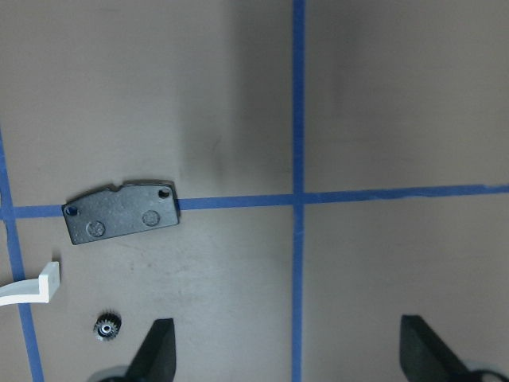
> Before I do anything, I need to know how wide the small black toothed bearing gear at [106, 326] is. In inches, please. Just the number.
0.8
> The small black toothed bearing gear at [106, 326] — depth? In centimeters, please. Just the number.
33.2
